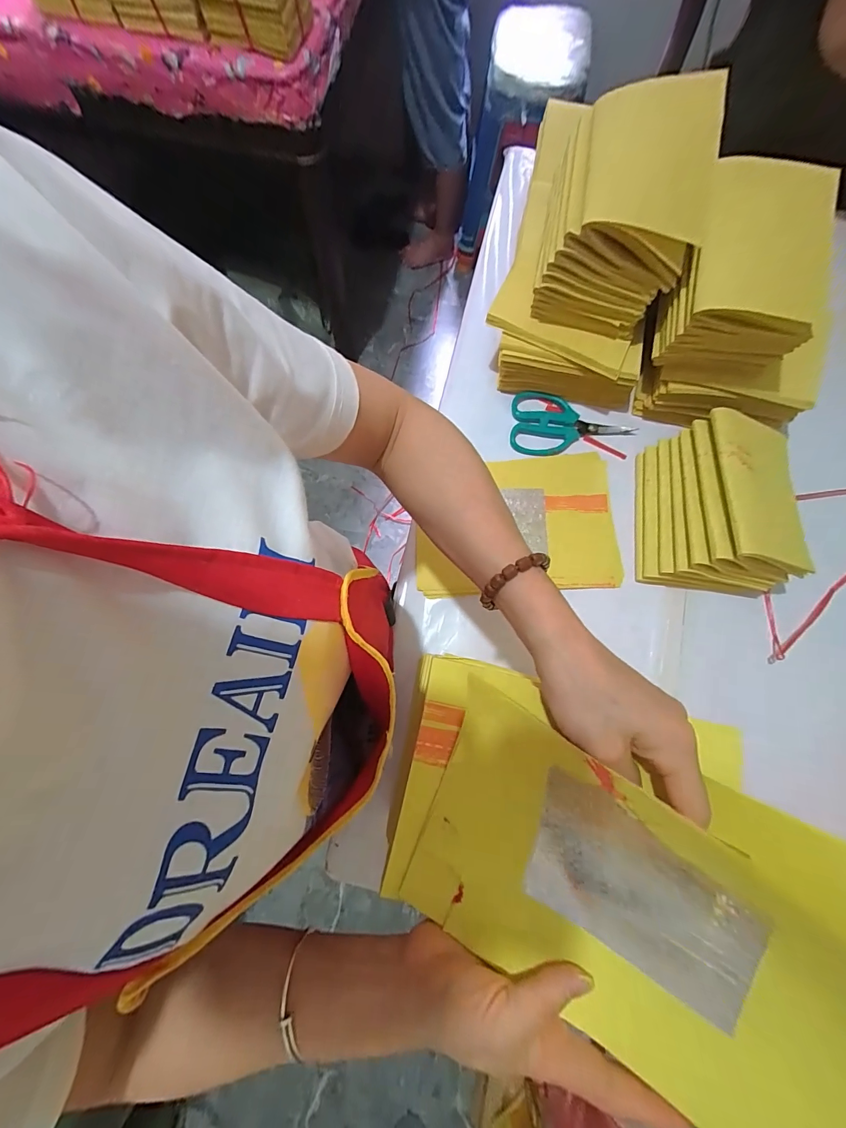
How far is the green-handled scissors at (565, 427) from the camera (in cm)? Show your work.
Edges: (514, 423), (636, 429)
Real span parallel to the image plane ≈ 15.3 cm
Apparent span = √((636 − 514)² + (429 − 423)²) = 122 px
Focal length ≈ 400 px
Depth = focal length × real span ÷ apparent span = 400 × 15.3 ÷ 122 = 50.2 cm
